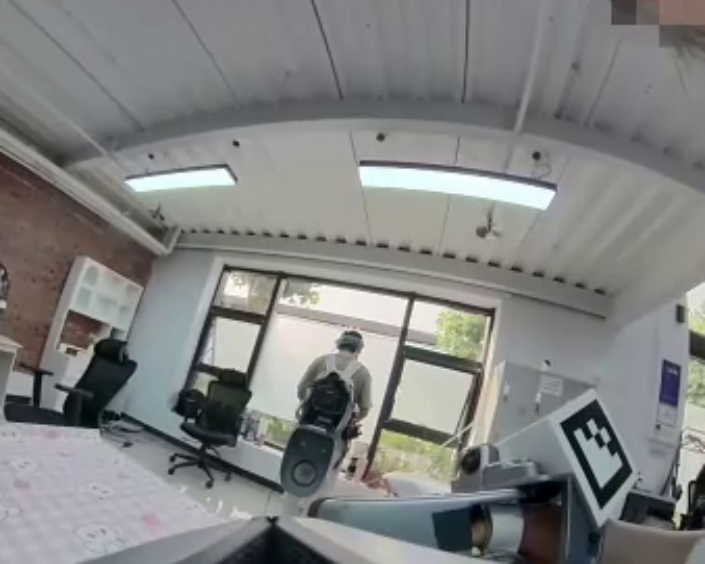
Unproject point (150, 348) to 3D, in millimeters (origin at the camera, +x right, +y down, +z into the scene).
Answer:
(-2656, 785, 3512)

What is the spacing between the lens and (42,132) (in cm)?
220.6

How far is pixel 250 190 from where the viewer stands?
10.056ft

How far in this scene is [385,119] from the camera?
1.866m

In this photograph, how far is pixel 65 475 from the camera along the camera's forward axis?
0.384m

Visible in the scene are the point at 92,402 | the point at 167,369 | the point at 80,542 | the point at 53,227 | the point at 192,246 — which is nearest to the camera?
the point at 80,542

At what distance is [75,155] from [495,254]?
14.396ft

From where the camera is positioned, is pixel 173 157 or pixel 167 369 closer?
pixel 173 157

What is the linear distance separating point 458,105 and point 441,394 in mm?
2683

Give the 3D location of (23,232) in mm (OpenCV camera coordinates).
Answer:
(-3291, -794, 2221)

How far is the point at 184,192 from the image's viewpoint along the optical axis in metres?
3.208

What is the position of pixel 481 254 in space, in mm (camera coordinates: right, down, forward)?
(1288, -298, 3255)

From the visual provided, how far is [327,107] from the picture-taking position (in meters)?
1.966

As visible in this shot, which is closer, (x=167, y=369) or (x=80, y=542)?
(x=80, y=542)

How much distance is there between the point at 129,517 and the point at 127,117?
2.972 metres

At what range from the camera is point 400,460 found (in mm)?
3080

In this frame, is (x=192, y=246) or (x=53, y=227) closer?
(x=53, y=227)

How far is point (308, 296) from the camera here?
3.930m

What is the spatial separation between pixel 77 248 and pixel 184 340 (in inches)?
69.99

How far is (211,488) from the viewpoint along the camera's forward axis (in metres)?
2.166

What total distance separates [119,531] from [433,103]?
230.3cm

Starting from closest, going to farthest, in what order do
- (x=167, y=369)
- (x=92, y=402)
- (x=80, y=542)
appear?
1. (x=80, y=542)
2. (x=92, y=402)
3. (x=167, y=369)

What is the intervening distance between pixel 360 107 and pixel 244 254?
2.641 meters
